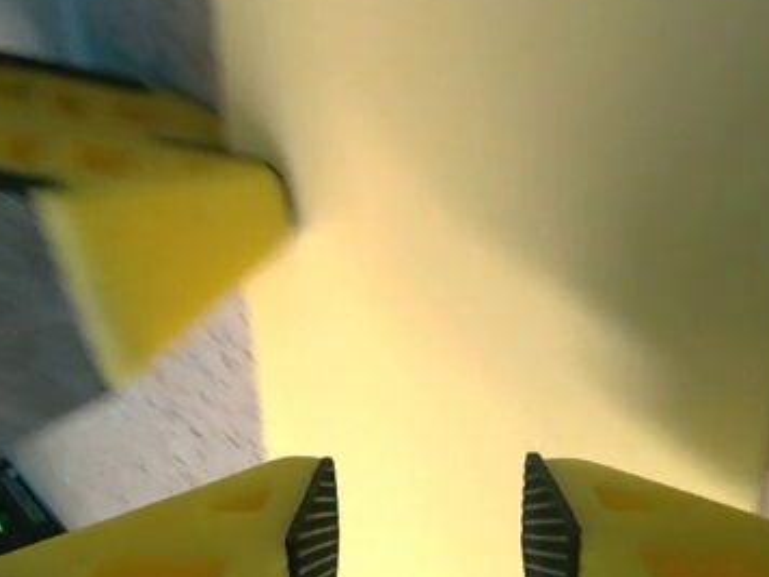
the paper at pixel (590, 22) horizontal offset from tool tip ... Right 1.7cm.
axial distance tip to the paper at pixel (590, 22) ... 2.3cm.
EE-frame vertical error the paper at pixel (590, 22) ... Up 4.7cm.
